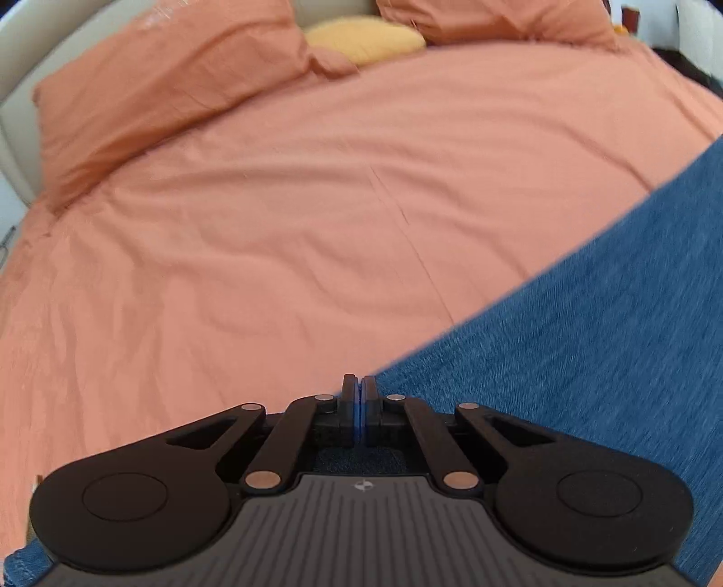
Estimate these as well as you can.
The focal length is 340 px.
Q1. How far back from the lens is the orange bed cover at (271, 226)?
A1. 0.277 meters

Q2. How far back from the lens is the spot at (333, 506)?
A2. 0.054 meters

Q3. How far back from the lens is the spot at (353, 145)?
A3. 0.320 meters

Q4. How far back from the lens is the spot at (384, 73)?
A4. 0.441 meters

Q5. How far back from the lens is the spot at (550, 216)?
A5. 0.219 meters

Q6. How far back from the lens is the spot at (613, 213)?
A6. 0.209 meters

